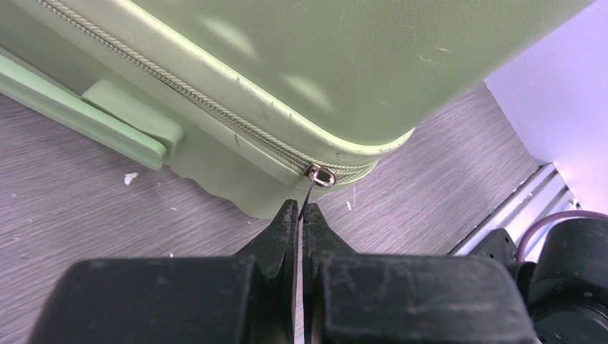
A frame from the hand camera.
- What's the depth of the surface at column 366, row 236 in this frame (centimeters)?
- 29.1 centimeters
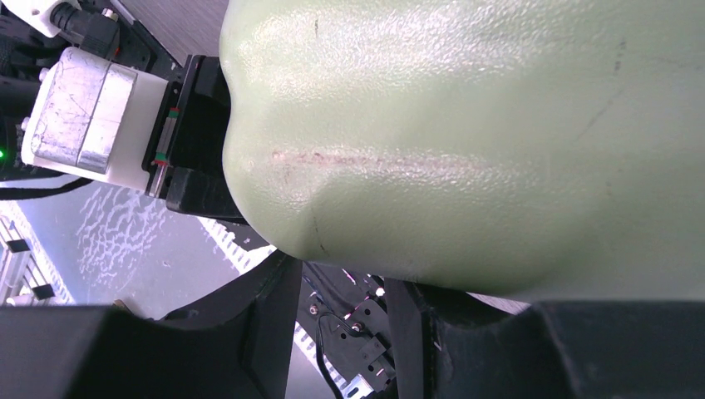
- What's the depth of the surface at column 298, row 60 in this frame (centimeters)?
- 8.2 centimeters
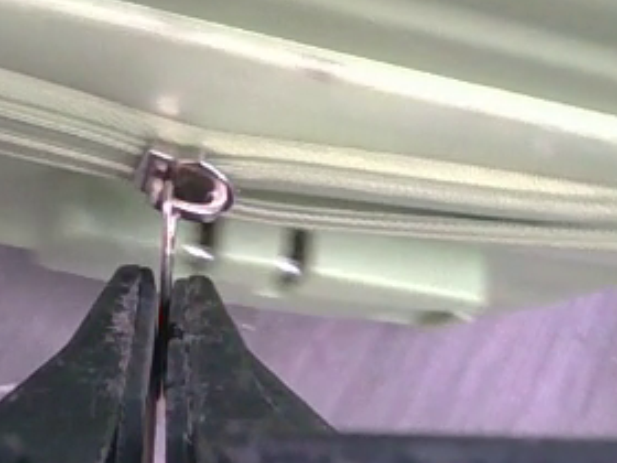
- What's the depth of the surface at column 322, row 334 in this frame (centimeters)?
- 27.5 centimeters
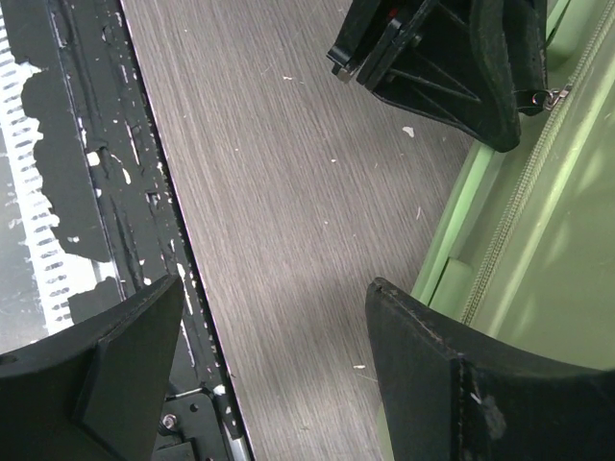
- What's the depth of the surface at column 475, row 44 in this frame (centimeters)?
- 16.4 centimeters
